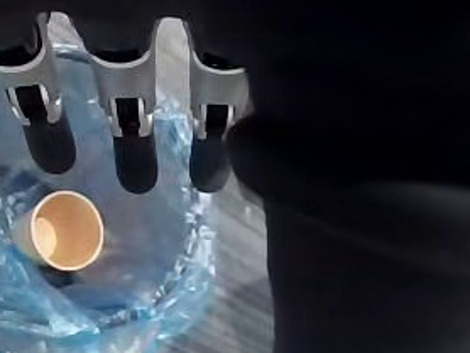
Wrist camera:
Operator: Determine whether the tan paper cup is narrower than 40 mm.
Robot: nope
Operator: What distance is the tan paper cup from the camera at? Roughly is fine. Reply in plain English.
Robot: In this image, the depth of the tan paper cup is roughly 550 mm.
